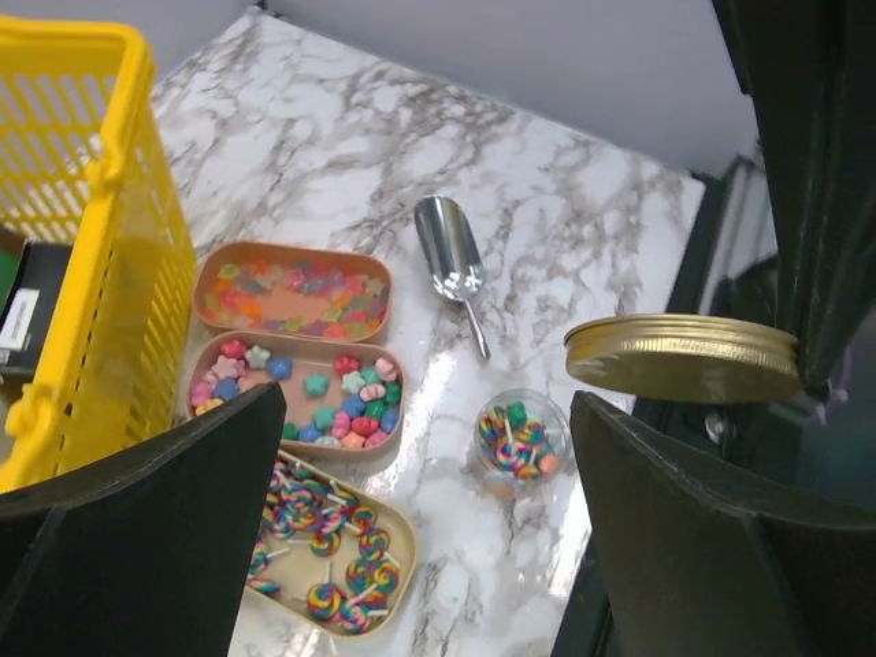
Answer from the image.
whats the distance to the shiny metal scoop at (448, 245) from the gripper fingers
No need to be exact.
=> 42 centimeters
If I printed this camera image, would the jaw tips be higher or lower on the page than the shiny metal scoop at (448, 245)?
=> lower
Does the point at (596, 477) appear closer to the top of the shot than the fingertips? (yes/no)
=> no
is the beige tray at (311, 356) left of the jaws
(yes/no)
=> yes
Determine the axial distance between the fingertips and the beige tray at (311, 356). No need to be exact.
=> 23 centimeters
